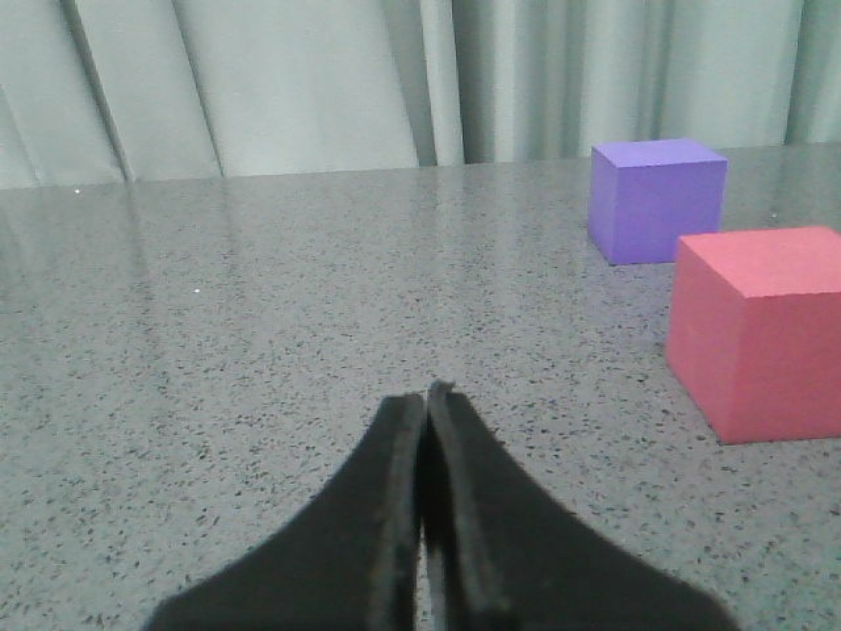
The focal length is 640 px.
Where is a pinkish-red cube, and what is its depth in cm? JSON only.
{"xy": [754, 329], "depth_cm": 21.3}
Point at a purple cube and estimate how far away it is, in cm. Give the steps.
Pixel: (655, 189)
Opposite edges: (590, 201), (722, 201)
Size in pixels = 722 - 590 = 132 px
True size ≈ 7.8 cm
Distance from the camera = focal length · true size / size in pixels = 640 · 7.8 / 132 = 37.8 cm
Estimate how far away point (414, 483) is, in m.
0.094
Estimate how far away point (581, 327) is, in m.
0.317
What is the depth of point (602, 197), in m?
0.394
